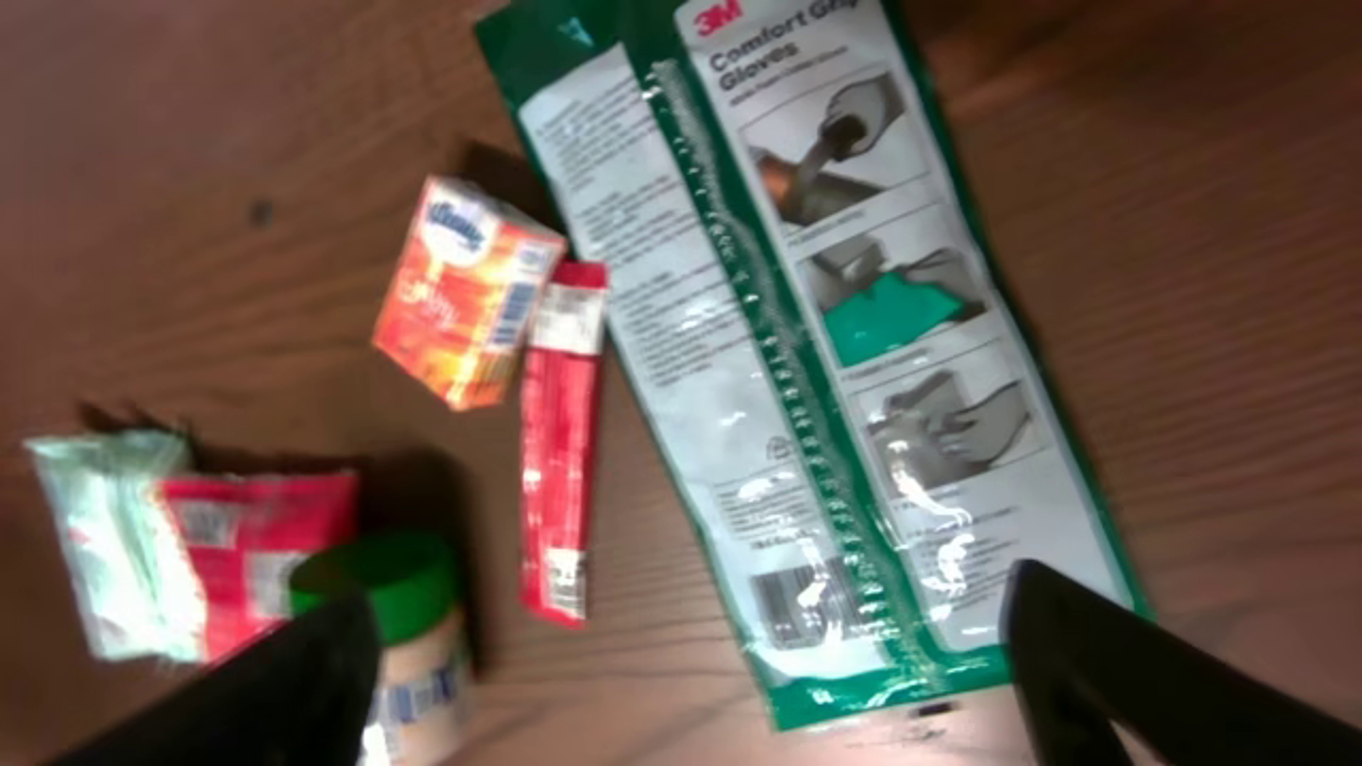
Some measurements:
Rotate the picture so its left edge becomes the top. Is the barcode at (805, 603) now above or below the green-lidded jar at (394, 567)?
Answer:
below
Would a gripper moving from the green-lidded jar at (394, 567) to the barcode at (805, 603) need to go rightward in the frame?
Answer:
yes
